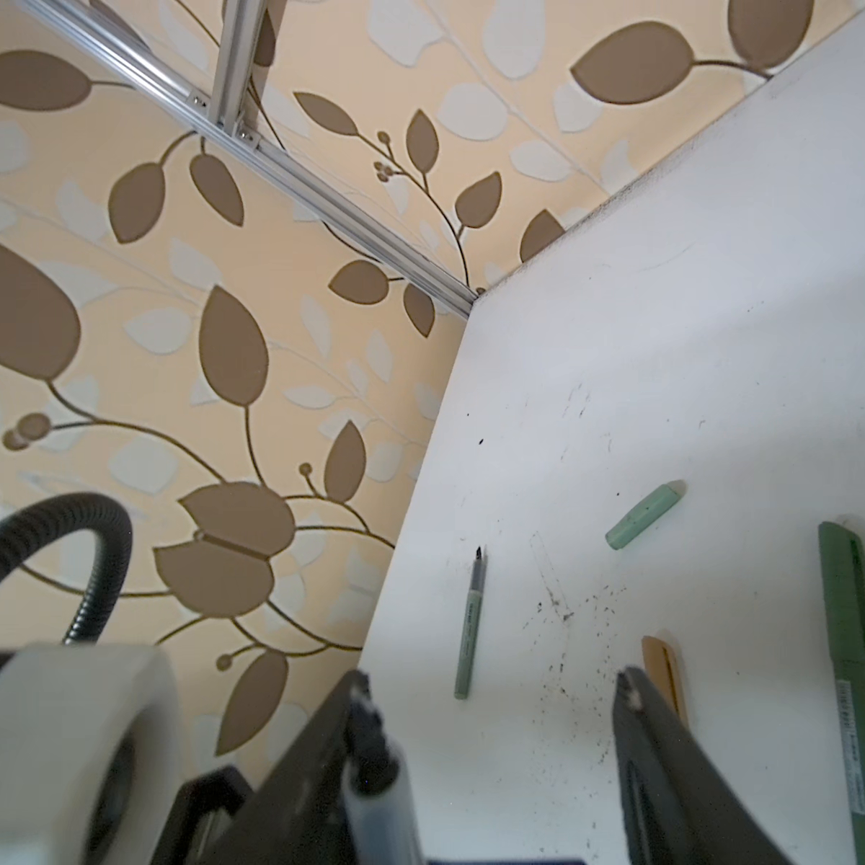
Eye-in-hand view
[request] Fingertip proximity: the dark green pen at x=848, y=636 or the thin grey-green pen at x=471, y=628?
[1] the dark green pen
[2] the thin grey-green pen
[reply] [1] the dark green pen
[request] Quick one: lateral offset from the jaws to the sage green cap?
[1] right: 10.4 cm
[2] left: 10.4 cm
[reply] [1] right: 10.4 cm
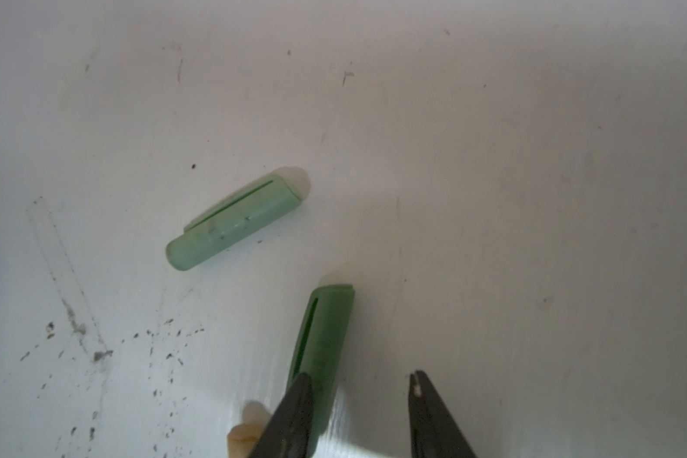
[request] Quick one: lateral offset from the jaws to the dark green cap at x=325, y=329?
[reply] Left: 1.1 cm
